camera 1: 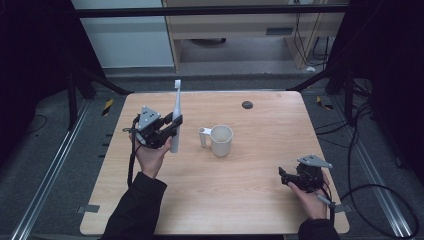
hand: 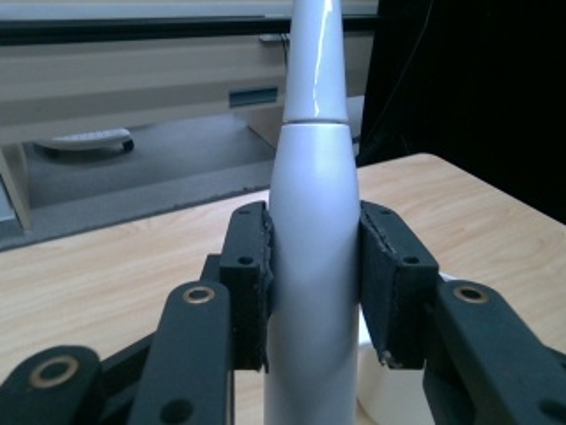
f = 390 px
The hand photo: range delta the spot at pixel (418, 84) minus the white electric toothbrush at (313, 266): 1344 mm
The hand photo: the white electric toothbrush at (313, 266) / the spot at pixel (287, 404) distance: 37 mm
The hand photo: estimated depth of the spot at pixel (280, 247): 96 mm
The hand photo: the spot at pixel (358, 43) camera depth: 1502 mm
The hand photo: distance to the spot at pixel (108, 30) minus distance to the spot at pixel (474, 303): 882 mm
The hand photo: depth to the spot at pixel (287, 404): 98 mm
